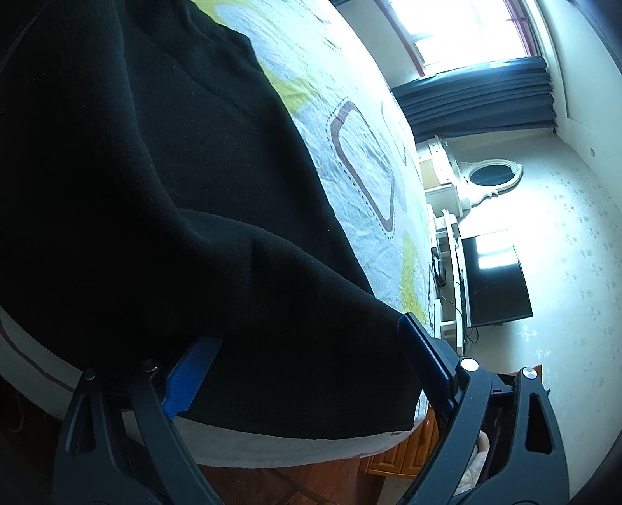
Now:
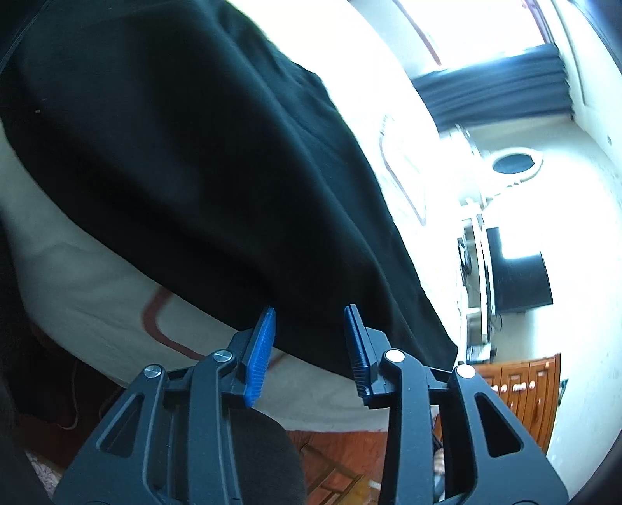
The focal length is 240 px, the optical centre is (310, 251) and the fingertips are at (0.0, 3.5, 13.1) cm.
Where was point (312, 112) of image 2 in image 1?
[224, 71]
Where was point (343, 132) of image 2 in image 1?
[265, 96]
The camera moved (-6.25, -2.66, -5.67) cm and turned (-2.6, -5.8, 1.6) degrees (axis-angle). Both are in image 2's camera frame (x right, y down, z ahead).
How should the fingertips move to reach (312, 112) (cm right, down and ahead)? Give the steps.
Same point in image 1: (224, 71)
Lens distortion: too large to triangulate
Depth by eye ≈ 18.2 cm
Right of the camera ≈ 0.2 cm
Down from the camera ≈ -12.0 cm
From the fingertips = (right, down, depth) - fingertips = (0.2, -12.0, 18.2) - (0.0, 3.5, 13.1) = (0.2, -15.5, 5.1) cm
Between the fingers? no
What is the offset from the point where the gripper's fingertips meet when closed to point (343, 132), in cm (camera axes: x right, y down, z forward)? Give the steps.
Same point in image 1: (265, 96)
Lens distortion: too large to triangulate
Depth by eye ≈ 20.0 cm
Right of the camera ≈ 3.0 cm
Down from the camera ≈ -10.9 cm
From the fingertips = (right, down, depth) - fingertips = (3.0, -10.9, 20.0) - (0.0, 3.5, 13.1) = (3.0, -14.4, 6.9) cm
Between the fingers? no
